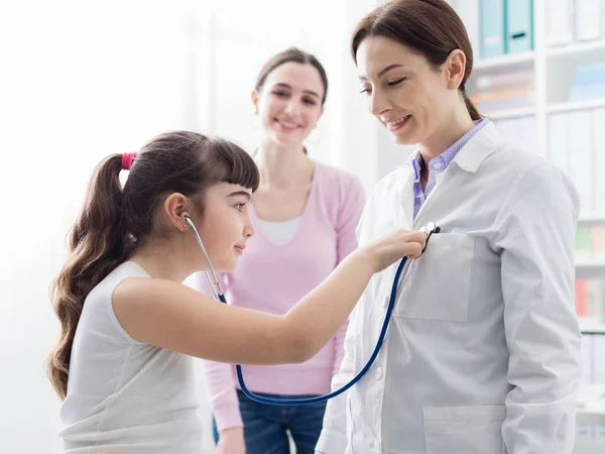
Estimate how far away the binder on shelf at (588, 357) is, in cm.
261.3
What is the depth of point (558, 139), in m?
2.67
